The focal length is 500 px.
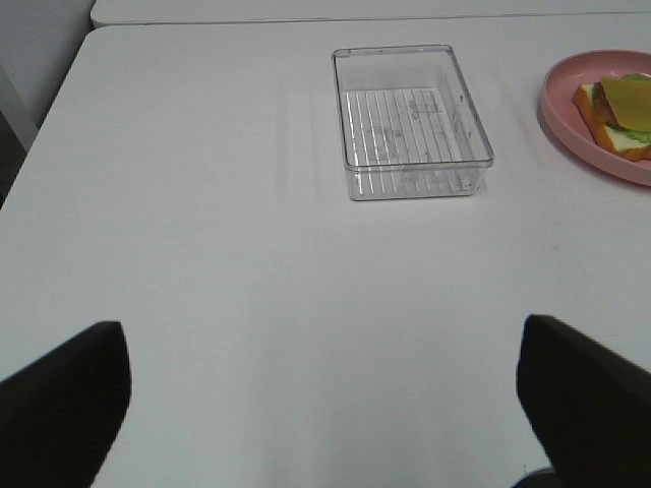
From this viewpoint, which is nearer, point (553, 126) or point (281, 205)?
point (281, 205)

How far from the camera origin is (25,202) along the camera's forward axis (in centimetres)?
47.2

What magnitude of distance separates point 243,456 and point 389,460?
0.094m

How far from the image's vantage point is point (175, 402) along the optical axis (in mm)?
350

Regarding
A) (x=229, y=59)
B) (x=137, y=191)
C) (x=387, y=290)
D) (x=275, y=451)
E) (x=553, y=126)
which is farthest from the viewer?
(x=229, y=59)

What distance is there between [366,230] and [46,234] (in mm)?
283

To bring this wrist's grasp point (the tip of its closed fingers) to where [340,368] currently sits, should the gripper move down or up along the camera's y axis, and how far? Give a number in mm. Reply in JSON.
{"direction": "down", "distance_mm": 75}

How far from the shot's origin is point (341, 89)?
0.579 meters

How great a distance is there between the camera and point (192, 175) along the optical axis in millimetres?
495

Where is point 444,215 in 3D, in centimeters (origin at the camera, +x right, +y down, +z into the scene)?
(11.1, -0.6, 46.2)

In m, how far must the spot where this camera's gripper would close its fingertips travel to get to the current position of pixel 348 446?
0.240

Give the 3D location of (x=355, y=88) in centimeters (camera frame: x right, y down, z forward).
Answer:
(3.7, -15.5, 58.6)

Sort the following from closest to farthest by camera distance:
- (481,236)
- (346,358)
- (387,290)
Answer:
1. (346,358)
2. (387,290)
3. (481,236)

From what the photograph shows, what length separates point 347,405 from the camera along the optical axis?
13.70 inches

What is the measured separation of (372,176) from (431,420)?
211 mm

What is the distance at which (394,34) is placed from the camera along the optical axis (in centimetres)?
66.3

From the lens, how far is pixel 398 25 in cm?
67.6

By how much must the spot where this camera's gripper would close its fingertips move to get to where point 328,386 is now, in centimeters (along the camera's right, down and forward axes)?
(0.3, 8.5, 23.6)

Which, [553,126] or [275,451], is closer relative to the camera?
[275,451]

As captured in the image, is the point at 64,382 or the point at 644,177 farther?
the point at 644,177

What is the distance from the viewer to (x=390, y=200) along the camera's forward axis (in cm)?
47.4

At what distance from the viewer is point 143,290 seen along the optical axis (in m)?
0.409

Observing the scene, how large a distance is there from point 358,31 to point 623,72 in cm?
32.1

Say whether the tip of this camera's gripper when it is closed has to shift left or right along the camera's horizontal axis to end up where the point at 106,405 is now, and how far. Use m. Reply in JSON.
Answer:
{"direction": "left", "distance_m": 0.046}

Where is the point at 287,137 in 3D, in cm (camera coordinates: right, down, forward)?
(-3.8, -8.9, 53.2)

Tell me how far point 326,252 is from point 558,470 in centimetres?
33.3

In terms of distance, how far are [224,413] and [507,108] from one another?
1.426 feet
